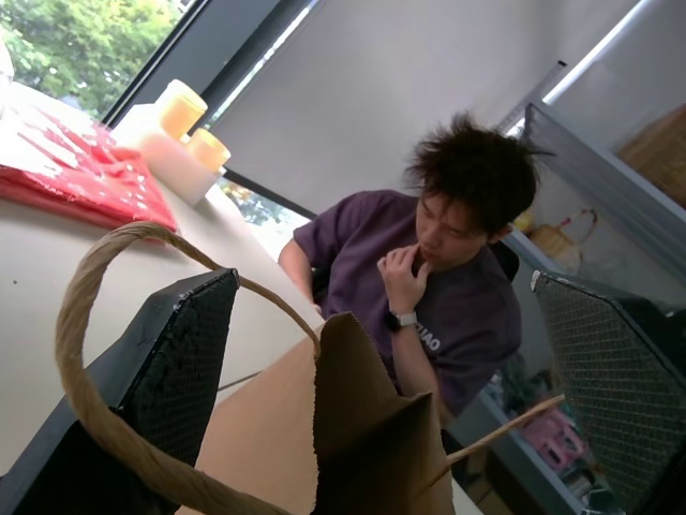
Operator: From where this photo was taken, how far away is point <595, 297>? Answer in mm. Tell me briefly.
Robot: It's 79 millimeters away.
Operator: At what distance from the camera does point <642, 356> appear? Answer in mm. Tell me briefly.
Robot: 67 millimeters.
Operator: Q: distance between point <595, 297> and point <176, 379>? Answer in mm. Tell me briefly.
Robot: That's roughly 77 millimeters.
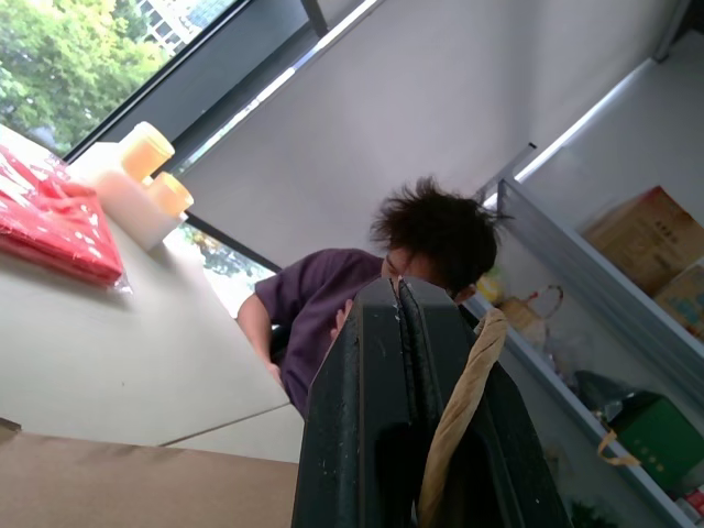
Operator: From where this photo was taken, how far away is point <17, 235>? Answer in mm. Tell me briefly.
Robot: It's 355 millimeters away.
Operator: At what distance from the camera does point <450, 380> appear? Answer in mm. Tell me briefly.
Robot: 62 millimeters.
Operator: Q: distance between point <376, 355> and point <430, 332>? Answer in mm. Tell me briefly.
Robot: That's roughly 10 millimeters.
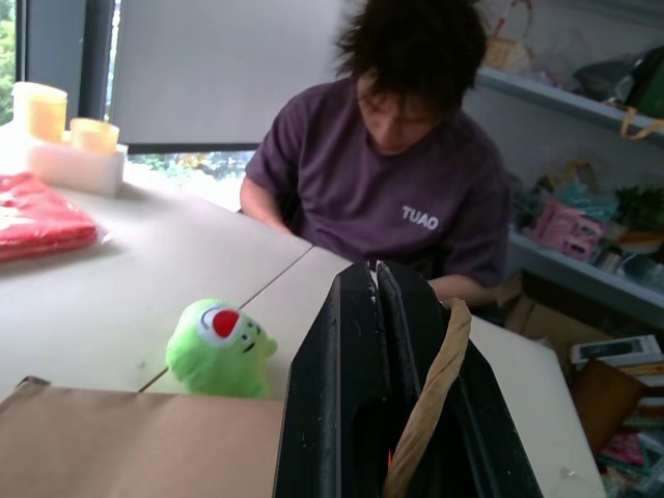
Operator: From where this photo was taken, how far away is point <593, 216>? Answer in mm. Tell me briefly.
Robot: It's 1313 millimeters away.
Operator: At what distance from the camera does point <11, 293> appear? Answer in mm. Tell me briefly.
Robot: 350 millimeters.
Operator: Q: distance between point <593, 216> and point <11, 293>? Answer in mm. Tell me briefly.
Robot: That's roughly 1493 millimeters.
